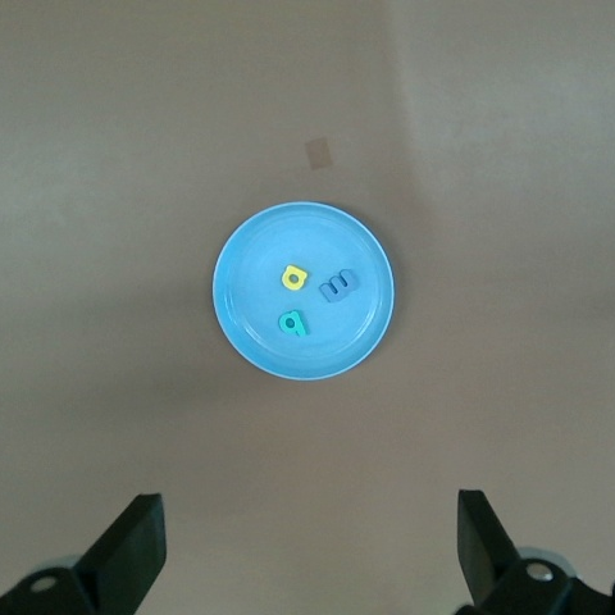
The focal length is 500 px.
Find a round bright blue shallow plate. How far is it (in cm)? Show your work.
Pixel: (317, 237)
Edge pixels: (213, 290), (393, 290)
Apparent span = 393 - 213 = 180 px
True span ~ 19.8 cm
Distance = focal length * true span / apparent span = 500 * 19.8 / 180 = 55.0 cm
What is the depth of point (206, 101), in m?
0.521
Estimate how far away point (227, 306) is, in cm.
55.4
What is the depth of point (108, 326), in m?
0.578
